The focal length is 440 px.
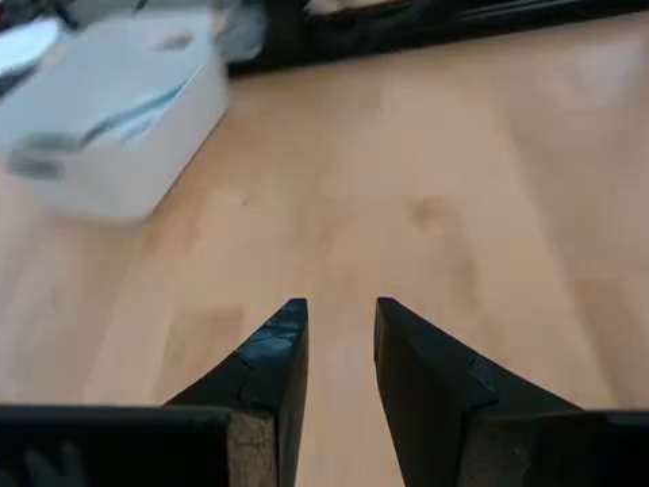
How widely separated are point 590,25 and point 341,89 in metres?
0.230

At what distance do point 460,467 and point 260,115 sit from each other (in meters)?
0.385

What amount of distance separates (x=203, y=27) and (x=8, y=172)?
0.200 m

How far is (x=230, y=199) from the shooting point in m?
0.340

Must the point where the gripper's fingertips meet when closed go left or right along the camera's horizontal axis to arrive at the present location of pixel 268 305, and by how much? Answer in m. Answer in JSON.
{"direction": "left", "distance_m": 0.038}

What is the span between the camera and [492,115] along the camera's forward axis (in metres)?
0.350

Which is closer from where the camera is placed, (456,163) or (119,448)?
(119,448)

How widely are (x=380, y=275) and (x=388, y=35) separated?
0.269m

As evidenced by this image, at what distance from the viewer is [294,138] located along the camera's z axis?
0.377 meters

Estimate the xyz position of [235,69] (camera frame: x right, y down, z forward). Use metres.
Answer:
(-0.093, -0.182, 0.454)

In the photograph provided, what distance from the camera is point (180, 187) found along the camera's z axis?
36.1 cm

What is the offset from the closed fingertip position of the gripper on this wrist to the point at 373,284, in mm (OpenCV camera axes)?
(26, 5, 158)

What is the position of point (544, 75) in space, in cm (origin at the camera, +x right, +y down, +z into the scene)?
(18.0, -13.9, 37.1)

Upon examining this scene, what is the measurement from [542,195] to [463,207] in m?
0.050

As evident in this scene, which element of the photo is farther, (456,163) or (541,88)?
(541,88)

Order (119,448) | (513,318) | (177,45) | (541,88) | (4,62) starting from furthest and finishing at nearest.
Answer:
(4,62)
(177,45)
(541,88)
(513,318)
(119,448)

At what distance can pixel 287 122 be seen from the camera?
1.291ft

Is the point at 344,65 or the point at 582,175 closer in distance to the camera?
the point at 582,175

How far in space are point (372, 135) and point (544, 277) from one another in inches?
6.81

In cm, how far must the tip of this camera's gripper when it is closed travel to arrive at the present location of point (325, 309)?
15.4

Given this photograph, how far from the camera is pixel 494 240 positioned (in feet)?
0.898

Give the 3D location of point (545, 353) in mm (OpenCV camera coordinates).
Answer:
(110, 55, 224)

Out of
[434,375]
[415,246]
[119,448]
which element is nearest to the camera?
[119,448]

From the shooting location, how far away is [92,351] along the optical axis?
0.270 meters

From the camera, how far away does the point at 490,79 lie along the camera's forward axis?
381mm

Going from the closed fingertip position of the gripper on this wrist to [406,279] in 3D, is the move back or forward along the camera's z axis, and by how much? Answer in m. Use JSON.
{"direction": "forward", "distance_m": 0.156}

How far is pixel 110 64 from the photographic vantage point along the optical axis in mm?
422
